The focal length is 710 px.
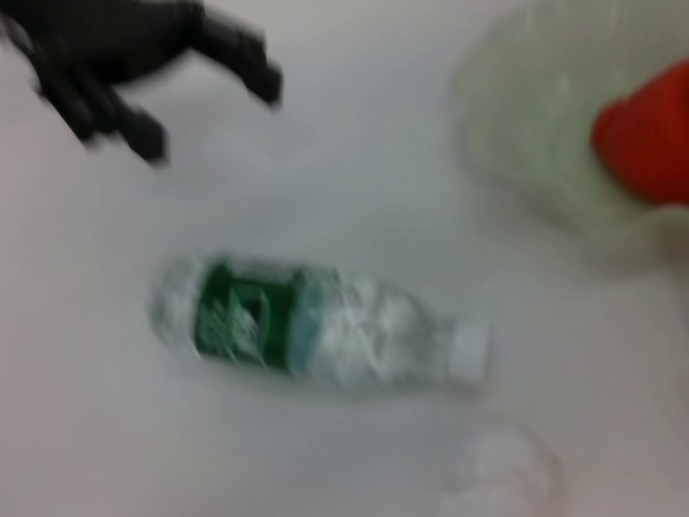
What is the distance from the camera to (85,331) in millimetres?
442

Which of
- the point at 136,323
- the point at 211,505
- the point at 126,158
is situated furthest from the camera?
the point at 126,158

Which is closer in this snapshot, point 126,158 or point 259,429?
point 259,429

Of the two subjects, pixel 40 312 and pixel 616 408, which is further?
pixel 40 312

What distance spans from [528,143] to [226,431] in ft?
0.858

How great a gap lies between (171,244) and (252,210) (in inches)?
2.32

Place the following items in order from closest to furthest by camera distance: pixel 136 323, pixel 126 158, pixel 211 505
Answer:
pixel 211 505 < pixel 136 323 < pixel 126 158

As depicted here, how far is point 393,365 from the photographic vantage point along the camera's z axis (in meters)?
0.371

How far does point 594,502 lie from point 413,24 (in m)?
0.416

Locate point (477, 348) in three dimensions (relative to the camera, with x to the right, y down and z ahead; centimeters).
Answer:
(7.3, 4.9, 39.1)

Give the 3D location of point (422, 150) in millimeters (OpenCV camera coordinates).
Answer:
(55, -76, 501)

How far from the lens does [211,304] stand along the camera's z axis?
37.8cm

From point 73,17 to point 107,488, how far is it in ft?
0.784

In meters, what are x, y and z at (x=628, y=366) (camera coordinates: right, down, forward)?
(0.148, 0.057, 0.373)

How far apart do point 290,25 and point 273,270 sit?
322 millimetres

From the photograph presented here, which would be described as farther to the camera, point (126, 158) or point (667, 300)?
point (126, 158)

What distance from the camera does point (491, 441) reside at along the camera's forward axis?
1.178ft

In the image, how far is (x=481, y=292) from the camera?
41.6cm

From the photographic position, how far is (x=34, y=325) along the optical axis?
0.451 metres

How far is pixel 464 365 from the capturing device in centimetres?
38.9

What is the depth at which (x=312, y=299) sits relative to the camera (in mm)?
372

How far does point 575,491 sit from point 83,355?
0.286 m

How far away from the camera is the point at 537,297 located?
16.09 inches
